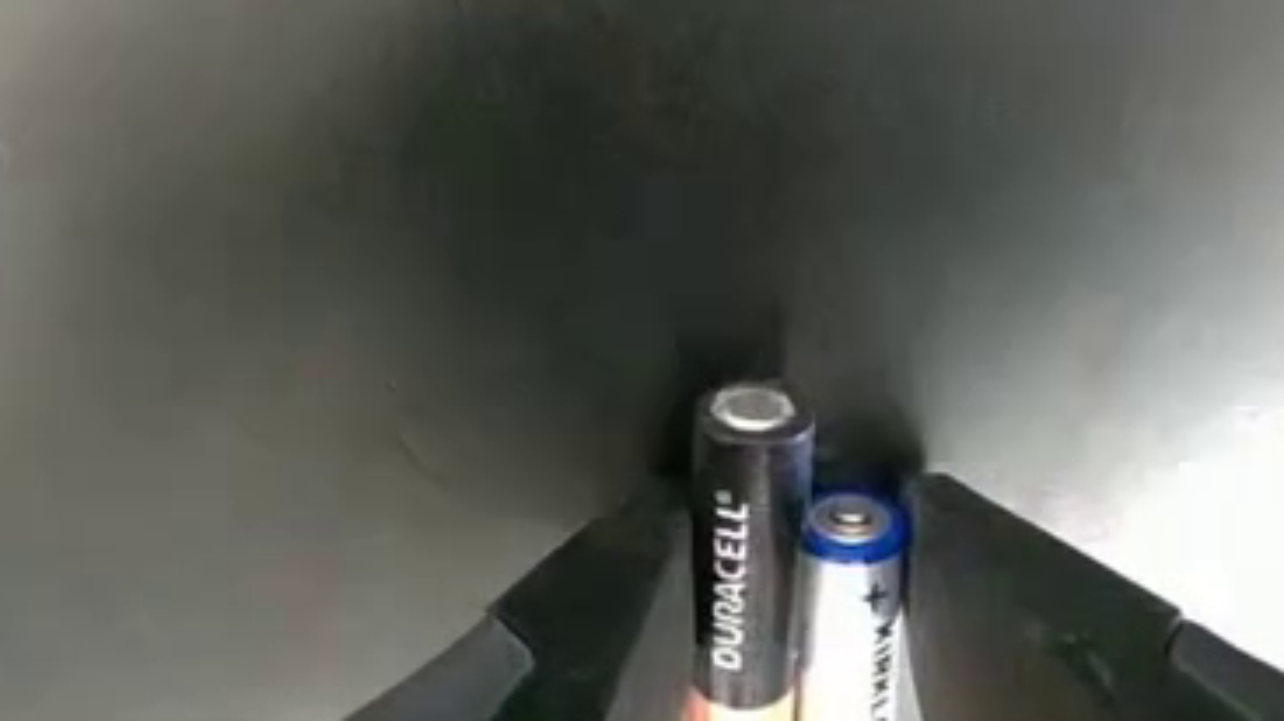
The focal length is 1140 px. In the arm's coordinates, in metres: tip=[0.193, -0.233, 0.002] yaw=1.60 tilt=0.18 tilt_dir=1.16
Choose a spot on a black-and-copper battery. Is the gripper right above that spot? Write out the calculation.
Black-and-copper battery: at (750, 442)
Spot straight below the gripper: (790, 518)
Offset right in the image ≈ -0.007 m
Offset up in the image ≈ 0.014 m
Image right, in the arm's axes = (cos(yaw), sin(yaw)) = (cos(1.60), sin(1.60)) = (-0.029, 1.000)
Image up, in the arm's axes = (-sin(yaw), cos(yaw)) = (-1.000, -0.029)
Move = offset right × image right + offset up × image up = -0.007 × (-0.029, 1.000) + 0.014 × (-1.000, -0.029) = (-0.014, -0.007) m
Target = tip + move = (0.193, -0.233) + (-0.014, -0.007) = (0.179, -0.240) m
Distance to move = √((-0.014)² + (-0.007)²) = 0.016 m
Lined up (within 0.02 m)? 0.016 < 0.02, so yes
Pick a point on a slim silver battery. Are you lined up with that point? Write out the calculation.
Slim silver battery: at (858, 530)
Spot straight below the gripper: (790, 518)
Offset right in the image ≈ 0.003 m
Offset up in the image ≈ 0.005 m
Image right, in the arm's axes = (cos(yaw), sin(yaw)) = (cos(1.60), sin(1.60)) = (-0.029, 1.000)
Image up, in the arm's axes = (-sin(yaw), cos(yaw)) = (-1.000, -0.029)
Move = offset right × image right + offset up × image up = 0.003 × (-0.029, 1.000) + 0.005 × (-1.000, -0.029) = (-0.005, 0.003) m
Target = tip + move = (0.193, -0.233) + (-0.005, 0.003) = (0.188, -0.230) m
Distance to move = √((-0.005)² + 0.003²) = 0.006 m
Lined up (within 0.02 m)? 0.006 < 0.02, so yes
